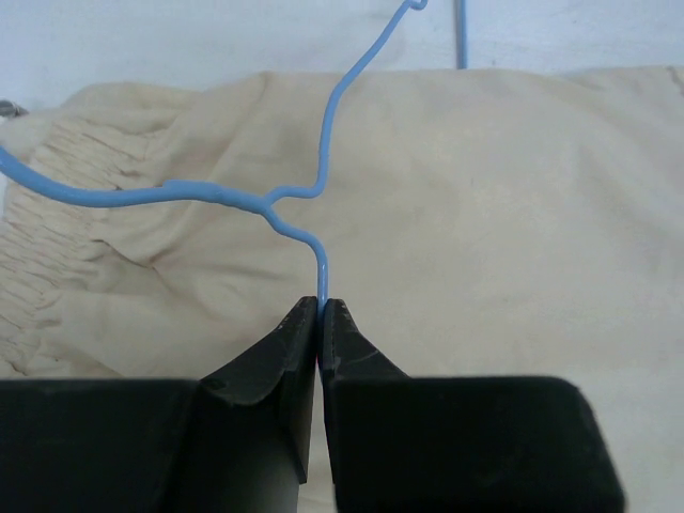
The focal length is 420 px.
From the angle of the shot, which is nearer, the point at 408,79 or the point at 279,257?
the point at 279,257

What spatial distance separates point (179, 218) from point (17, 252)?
0.08m

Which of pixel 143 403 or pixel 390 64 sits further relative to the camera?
pixel 390 64

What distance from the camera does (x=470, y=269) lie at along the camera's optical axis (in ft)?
0.82

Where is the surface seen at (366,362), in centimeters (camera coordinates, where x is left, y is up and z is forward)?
(-0.4, -2.1, 8.7)

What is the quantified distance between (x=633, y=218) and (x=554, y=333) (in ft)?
0.28

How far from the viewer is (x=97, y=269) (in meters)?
0.22

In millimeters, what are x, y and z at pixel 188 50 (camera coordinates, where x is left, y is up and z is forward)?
(94, 128, 250)

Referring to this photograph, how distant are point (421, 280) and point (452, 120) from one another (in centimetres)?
9.8

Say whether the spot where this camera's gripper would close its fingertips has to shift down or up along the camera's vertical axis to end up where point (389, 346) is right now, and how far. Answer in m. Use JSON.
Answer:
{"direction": "down", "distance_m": 0.032}

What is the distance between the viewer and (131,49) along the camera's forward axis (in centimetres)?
24.9

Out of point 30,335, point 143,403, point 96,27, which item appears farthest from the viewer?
point 96,27

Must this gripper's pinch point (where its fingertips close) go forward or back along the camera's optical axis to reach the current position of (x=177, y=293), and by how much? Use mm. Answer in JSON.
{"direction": "forward", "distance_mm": 64}

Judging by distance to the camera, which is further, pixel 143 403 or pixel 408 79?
pixel 408 79

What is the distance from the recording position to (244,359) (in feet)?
0.29

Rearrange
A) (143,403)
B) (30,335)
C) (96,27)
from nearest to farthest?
(143,403) → (30,335) → (96,27)

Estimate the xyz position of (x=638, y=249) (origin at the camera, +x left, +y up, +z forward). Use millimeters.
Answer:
(-184, 8, 259)

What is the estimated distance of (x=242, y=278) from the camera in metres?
0.21

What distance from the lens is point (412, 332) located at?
242 millimetres

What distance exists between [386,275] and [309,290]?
0.05 meters

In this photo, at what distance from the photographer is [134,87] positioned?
0.24 meters

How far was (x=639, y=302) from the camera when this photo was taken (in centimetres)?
25.8

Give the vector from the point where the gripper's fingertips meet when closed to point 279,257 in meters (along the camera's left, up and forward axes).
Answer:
(0.028, 0.019, 0.066)

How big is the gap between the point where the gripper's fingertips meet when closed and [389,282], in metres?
0.10

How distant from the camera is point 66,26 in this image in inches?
9.81

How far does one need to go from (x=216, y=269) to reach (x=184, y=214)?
3.4 cm

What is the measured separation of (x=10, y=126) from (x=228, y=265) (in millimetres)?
154
